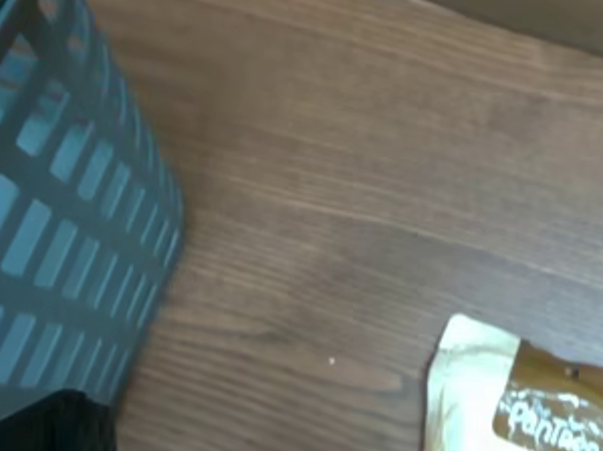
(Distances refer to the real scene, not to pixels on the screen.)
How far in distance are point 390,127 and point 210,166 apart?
122mm

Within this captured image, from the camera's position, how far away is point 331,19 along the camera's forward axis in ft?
1.56

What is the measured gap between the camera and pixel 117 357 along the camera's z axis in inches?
14.14

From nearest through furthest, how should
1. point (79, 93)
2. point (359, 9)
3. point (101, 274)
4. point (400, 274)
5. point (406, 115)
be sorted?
1. point (79, 93)
2. point (101, 274)
3. point (400, 274)
4. point (406, 115)
5. point (359, 9)

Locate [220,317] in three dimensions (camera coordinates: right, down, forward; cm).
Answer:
(-4.7, 5.6, 41.8)

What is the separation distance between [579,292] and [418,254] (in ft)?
0.34

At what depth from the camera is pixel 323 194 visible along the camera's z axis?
17.10 inches

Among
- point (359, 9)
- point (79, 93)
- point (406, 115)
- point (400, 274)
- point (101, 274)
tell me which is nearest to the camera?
point (79, 93)

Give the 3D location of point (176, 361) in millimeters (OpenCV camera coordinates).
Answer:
(-72, 81, 413)

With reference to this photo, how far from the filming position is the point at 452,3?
0.47m

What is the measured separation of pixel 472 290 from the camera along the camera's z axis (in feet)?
1.31

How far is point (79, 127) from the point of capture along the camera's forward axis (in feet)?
0.83

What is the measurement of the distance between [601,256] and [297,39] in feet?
0.85

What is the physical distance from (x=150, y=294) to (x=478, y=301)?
0.626ft

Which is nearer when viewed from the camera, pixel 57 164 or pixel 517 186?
pixel 57 164

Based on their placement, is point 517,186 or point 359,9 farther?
point 359,9

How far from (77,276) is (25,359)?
3.7 cm

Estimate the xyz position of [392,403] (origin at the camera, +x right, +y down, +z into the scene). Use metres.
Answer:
(0.054, 0.105, 0.385)

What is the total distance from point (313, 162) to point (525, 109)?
15.0cm

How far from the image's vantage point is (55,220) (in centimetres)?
25.8

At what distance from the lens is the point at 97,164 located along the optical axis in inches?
10.80

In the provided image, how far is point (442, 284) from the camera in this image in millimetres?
403

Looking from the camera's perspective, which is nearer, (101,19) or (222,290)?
(222,290)
